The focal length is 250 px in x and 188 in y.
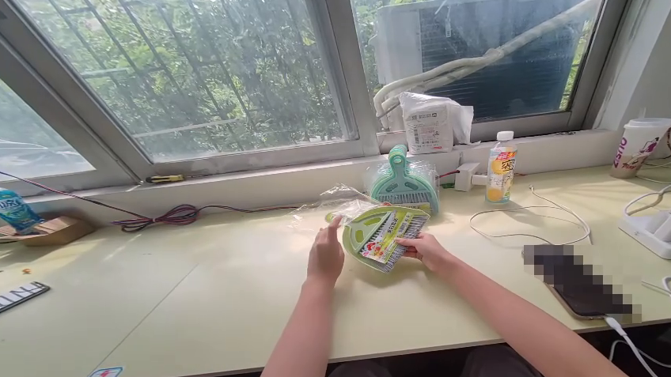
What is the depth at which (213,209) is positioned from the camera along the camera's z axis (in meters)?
0.892

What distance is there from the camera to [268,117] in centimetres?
149.9

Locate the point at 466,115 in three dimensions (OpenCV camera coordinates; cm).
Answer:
(33.6, -24.9, 63.8)

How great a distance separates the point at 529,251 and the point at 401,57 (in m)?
0.846

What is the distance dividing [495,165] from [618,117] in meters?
0.498

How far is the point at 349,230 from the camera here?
1.611 feet

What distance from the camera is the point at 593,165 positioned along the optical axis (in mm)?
707

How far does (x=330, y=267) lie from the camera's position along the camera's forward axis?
1.295 feet

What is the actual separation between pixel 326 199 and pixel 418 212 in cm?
21.1

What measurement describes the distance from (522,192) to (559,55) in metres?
0.527

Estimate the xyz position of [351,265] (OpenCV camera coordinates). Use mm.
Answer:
(30, 194, 462)

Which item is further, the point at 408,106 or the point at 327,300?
the point at 408,106

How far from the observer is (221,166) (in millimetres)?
909

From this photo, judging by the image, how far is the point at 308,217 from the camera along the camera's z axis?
554mm

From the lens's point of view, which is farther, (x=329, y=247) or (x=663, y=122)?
(x=663, y=122)

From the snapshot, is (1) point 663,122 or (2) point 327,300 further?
(1) point 663,122

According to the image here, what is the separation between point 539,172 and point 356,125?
62.1cm

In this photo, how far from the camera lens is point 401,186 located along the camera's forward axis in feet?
1.970

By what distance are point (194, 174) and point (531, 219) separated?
97.5 cm

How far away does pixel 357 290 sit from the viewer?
39.1 centimetres

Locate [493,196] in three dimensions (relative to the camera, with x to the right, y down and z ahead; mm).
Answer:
(396, 22, 571)
